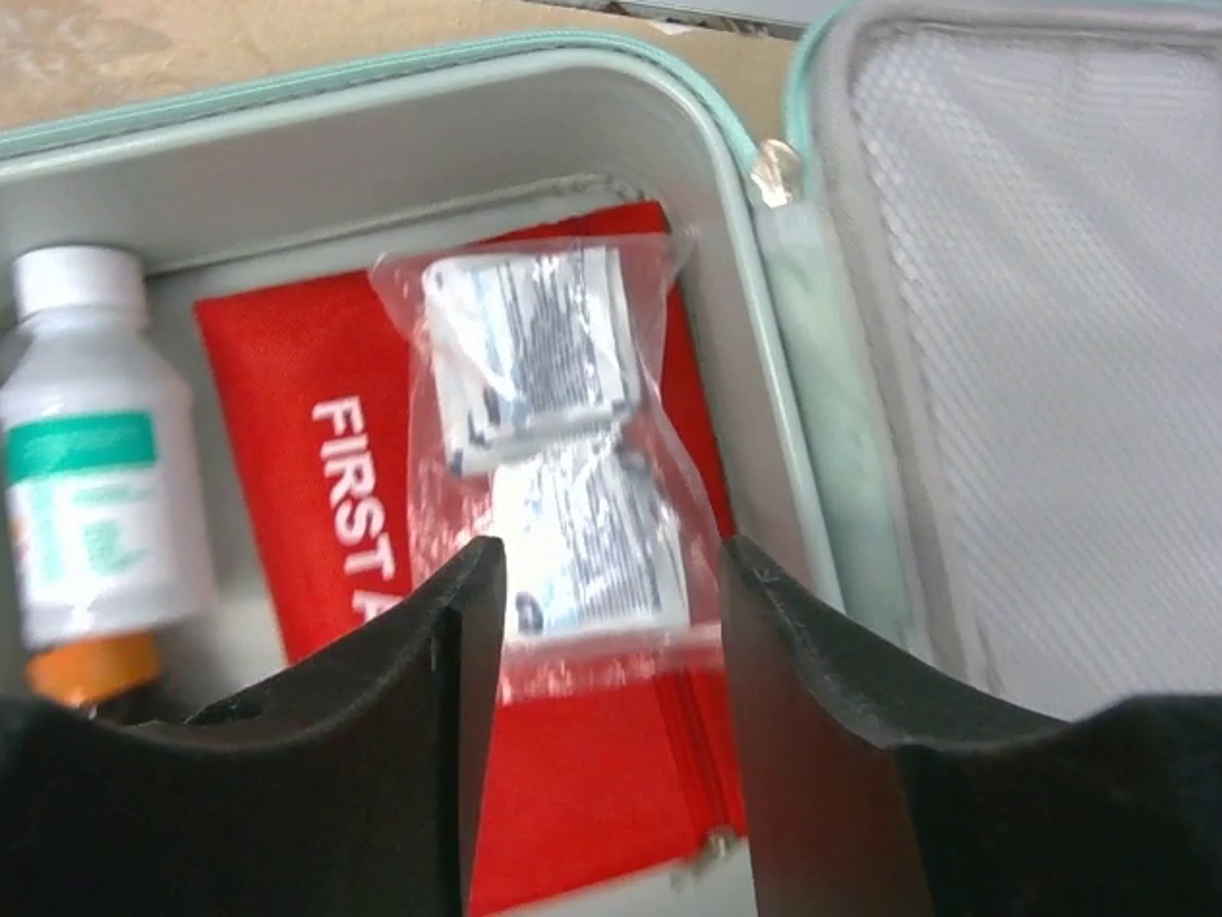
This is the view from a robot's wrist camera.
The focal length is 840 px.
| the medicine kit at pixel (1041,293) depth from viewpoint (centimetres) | 20.1 |
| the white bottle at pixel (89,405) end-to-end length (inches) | 3.9 |
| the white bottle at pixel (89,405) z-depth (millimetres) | 205 |
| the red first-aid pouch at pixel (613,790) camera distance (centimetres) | 23.1 |
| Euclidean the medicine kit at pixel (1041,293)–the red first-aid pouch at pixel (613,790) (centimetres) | 16.9 |
